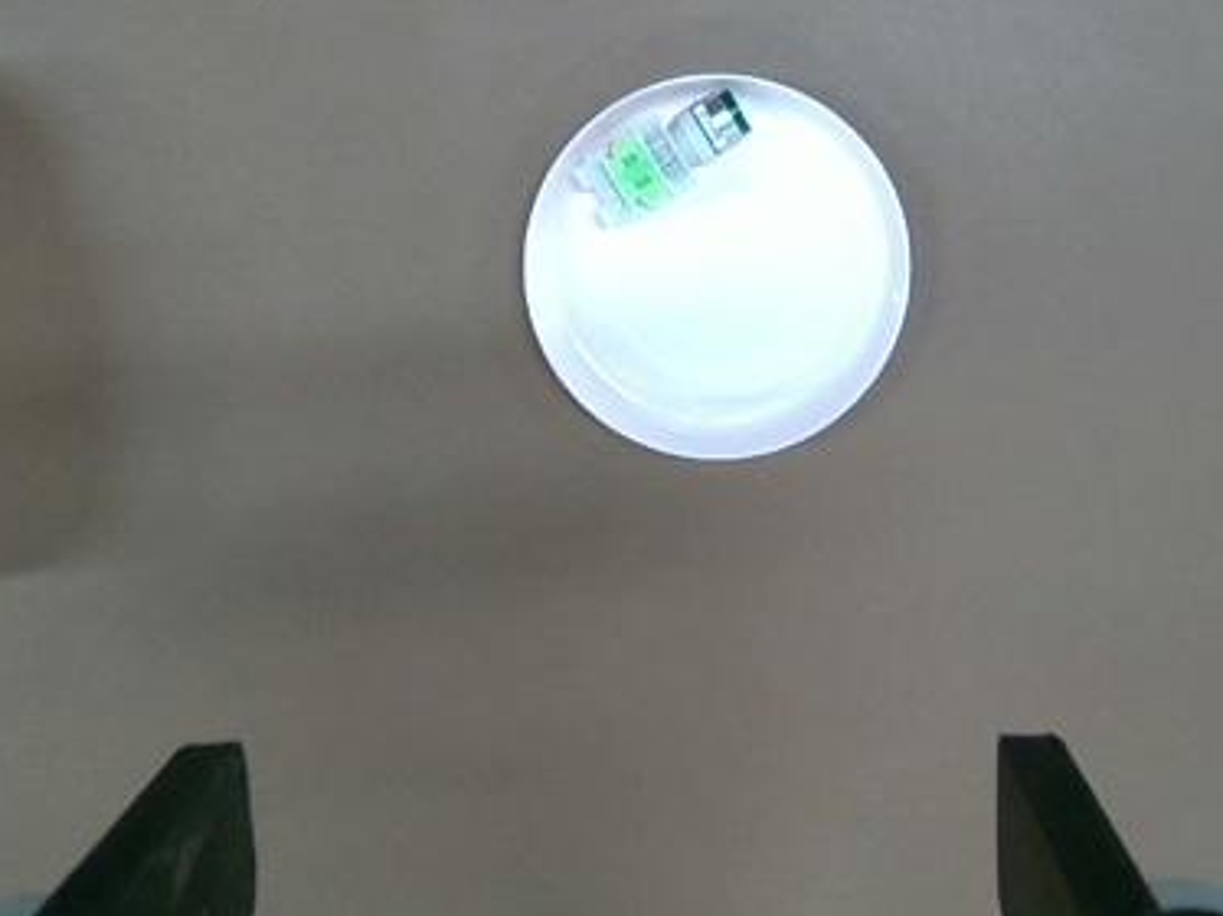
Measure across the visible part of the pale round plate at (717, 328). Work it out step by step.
Actual span ≈ 18.3 cm
Opposite edges: (524, 266), (907, 266)
Span in pixels = 907 − 524 = 383 px
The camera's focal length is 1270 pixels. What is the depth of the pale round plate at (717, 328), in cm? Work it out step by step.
Distance from the camera = focal length × actual span ÷ span in pixels = 1270 × 18.3 ÷ 383 = 60.7 cm
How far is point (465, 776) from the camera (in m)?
0.652
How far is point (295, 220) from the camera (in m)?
0.622
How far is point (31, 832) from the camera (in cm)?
66.2
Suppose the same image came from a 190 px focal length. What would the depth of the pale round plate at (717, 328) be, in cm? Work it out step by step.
Distance from the camera = focal length × actual span ÷ span in pixels = 190 × 18.3 ÷ 383 = 9.1 cm
